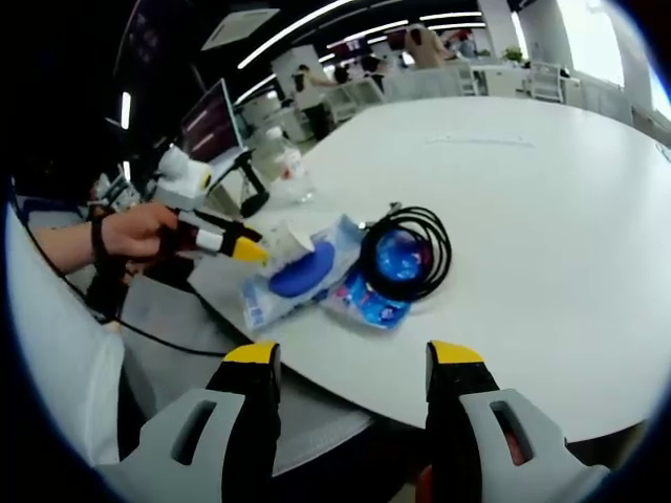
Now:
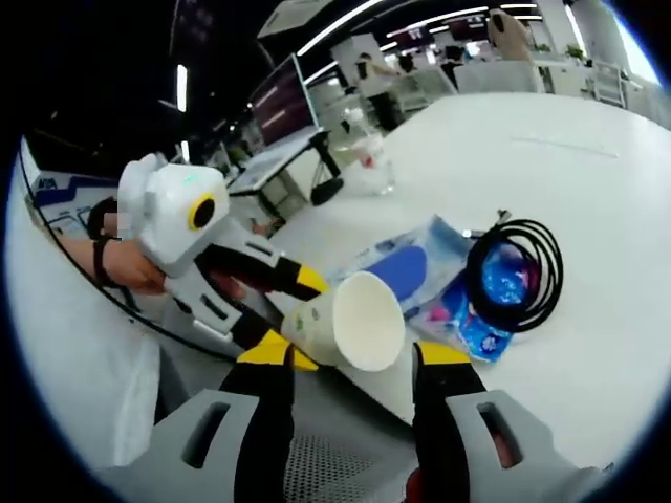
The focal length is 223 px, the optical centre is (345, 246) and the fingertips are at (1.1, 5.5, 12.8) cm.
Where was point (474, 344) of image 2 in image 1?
[373, 315]
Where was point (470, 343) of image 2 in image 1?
[369, 314]
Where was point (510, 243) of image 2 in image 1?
[402, 229]
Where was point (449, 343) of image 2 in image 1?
[348, 315]
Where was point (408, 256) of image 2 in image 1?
[319, 250]
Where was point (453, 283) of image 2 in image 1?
[353, 267]
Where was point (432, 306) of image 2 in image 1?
[337, 288]
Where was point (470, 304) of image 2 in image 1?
[367, 283]
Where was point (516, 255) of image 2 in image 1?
[409, 238]
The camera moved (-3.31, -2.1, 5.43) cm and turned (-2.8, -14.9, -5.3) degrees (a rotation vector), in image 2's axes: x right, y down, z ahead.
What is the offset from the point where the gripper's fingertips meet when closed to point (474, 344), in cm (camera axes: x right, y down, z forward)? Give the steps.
In image 1: (373, 315)
Lens distortion: too large to triangulate
Estimated depth ≈ 15.7 cm
Right of the camera ≈ 11.3 cm
Down from the camera ≈ 8.6 cm
Offset = (right, down, depth) − fingertips = (11.3, 8.6, 15.7) − (1.1, 5.5, 12.8) = (10.2, 3.1, 2.9) cm
Between the fingers? no
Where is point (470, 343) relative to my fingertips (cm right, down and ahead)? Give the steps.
In image 1: (369, 314)
Lens distortion: too large to triangulate
Estimated depth ≈ 15.9 cm
Right of the camera ≈ 10.9 cm
Down from the camera ≈ 8.5 cm
Offset = (right, down, depth) − fingertips = (10.9, 8.5, 15.9) − (1.1, 5.5, 12.8) = (9.8, 3.0, 3.1) cm
Between the fingers? no
